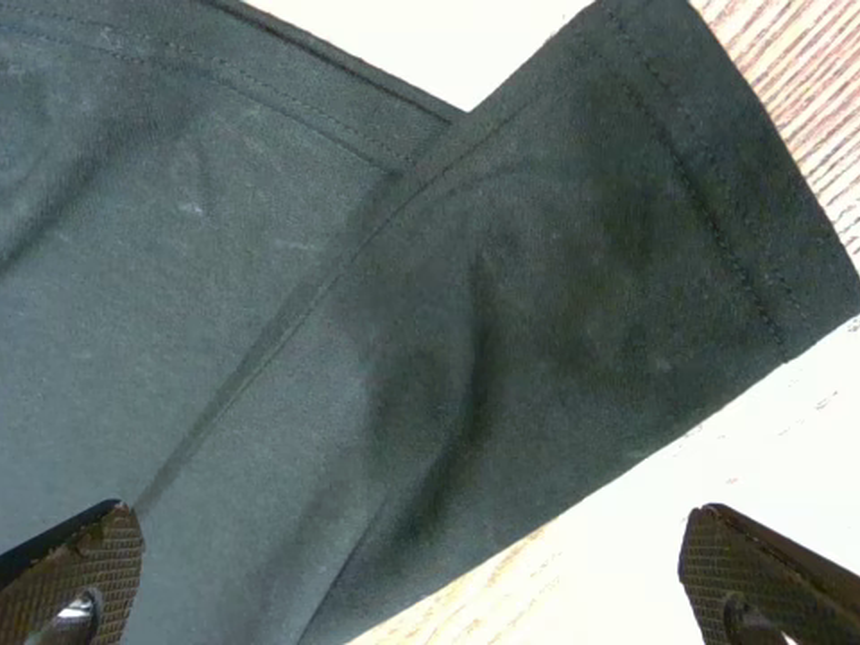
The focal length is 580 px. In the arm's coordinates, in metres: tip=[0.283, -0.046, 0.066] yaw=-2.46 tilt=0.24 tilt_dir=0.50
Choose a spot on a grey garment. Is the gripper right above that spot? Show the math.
Grey garment: pixel (291, 305)
Where the gripper would land: (475, 346)
Error right in the image: about -0.056 m
Error up in the image: about 0.007 m
Image right, in the arm's axes = (cos(yaw), sin(yaw)) = (cos(-2.46), sin(-2.46)) = (-0.777, -0.630)
Image up, in the arm's axes = (-sin(yaw), cos(yaw)) = (0.630, -0.777)
Move = error right * image right + error up * image up = -0.056 * (-0.777, -0.630) + 0.007 * (0.630, -0.777) = (0.048, 0.030) m
Goal = tip + move = (0.283, -0.046) + (0.048, 0.030) = (0.331, -0.016) m
Distance to move = sqrt(0.048^2 + 0.030^2) = 0.057 m
Lined up (within 0.02 m)? 0.057 >= 0.02, so no
